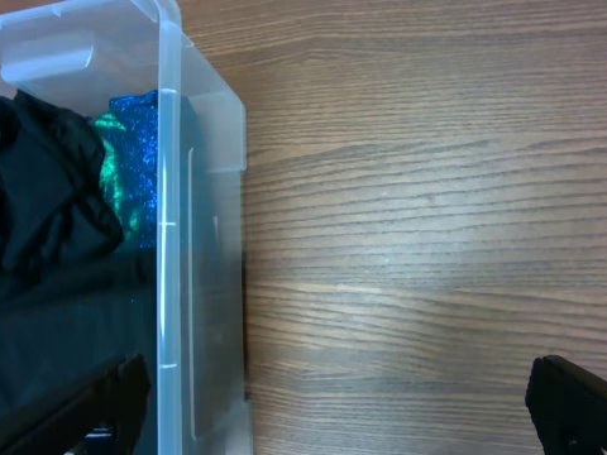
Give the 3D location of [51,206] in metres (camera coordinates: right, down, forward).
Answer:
(-0.190, -0.016, 0.325)

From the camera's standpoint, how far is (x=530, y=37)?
31.5 centimetres

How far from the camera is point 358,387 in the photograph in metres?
0.34

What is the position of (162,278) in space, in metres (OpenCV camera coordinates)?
(-0.079, 0.029, 0.240)

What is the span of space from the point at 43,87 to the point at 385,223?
11.74 inches

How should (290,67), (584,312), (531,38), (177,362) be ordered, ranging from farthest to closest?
(290,67) → (531,38) → (584,312) → (177,362)

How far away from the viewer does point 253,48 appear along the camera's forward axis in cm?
39.3

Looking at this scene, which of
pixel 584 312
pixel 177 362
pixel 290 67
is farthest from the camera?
pixel 290 67

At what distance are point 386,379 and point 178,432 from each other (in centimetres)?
16.5

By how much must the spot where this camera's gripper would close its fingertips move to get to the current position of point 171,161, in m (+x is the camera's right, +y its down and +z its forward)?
(-0.085, -0.074, 0.155)

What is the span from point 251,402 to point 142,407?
28.8 centimetres

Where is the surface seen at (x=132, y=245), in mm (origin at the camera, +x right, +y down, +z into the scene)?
(-136, 15, 340)

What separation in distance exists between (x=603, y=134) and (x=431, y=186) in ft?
0.44

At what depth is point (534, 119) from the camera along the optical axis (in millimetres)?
309

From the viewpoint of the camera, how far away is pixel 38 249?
34.1 centimetres

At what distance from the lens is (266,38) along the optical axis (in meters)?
0.39

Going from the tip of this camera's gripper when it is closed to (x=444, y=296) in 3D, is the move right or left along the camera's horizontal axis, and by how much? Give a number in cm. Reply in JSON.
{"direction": "right", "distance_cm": 10.5}

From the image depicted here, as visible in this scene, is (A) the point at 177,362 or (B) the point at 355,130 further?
(B) the point at 355,130

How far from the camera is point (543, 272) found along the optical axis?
29.9 centimetres

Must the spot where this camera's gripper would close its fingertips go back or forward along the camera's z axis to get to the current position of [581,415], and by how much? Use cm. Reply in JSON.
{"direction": "back", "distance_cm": 2.3}

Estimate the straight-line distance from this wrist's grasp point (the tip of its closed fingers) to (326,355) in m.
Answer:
0.26

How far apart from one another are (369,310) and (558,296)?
14.5cm

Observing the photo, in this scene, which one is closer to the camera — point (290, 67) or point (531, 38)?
point (531, 38)

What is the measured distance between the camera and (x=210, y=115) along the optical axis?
1.023ft

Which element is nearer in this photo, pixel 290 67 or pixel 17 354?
pixel 17 354

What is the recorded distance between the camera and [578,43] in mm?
303
